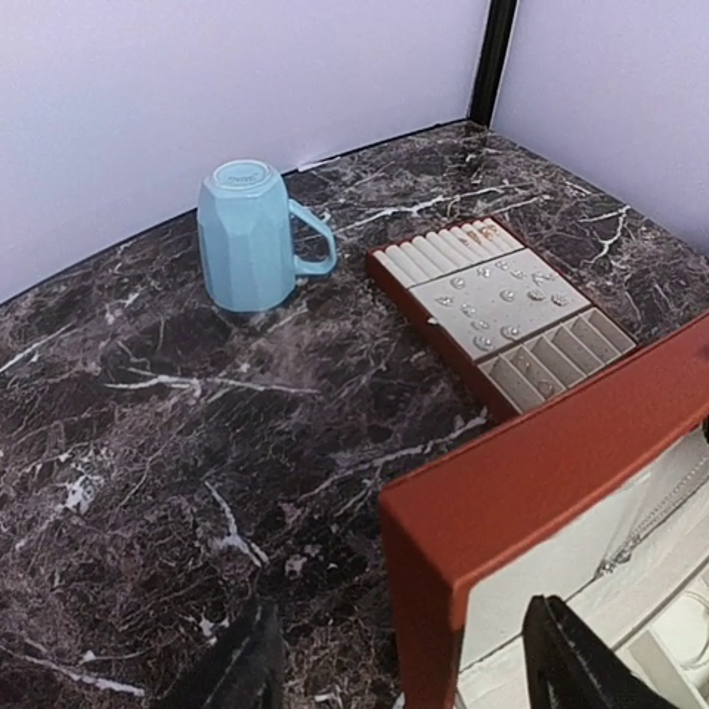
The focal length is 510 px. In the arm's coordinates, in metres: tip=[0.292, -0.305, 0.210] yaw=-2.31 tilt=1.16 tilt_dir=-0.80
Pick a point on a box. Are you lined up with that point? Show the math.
Box: pixel (516, 517)
Going straight down, the gripper lands at: (356, 694)
Gap right in the image ~ 0.019 m
Gap up in the image ~ 0.018 m
Image right, in the arm's axes = (cos(yaw), sin(yaw)) = (cos(-2.31), sin(-2.31)) = (-0.674, -0.739)
Image up, in the arm's axes = (-sin(yaw), cos(yaw)) = (0.739, -0.674)
Move = gap right * image right + gap up * image up = 0.019 * (-0.674, -0.739) + 0.018 * (0.739, -0.674) = (0.000, -0.026) m
Target = tip + move = (0.292, -0.305) + (0.000, -0.026) = (0.292, -0.331) m
Distance to move = sqrt(0.000**2 + (-0.026)**2) = 0.026 m
Lined up (within 0.02 m)? 0.026 >= 0.02, so no
